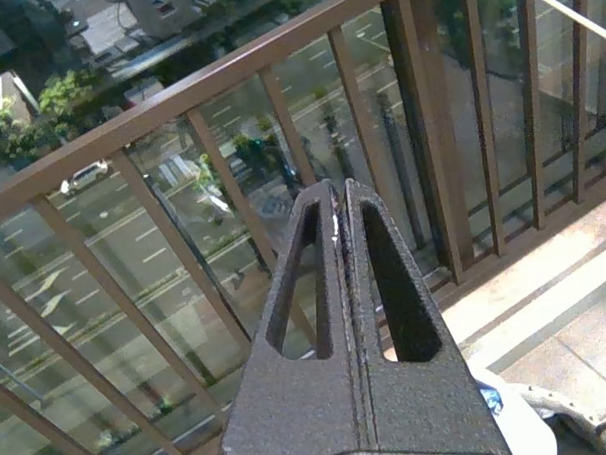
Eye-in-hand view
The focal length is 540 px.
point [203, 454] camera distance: 1280mm
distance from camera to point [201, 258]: 1014mm
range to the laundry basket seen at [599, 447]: 985mm
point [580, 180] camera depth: 1354mm
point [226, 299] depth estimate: 1084mm
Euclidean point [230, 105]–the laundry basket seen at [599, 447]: 885mm
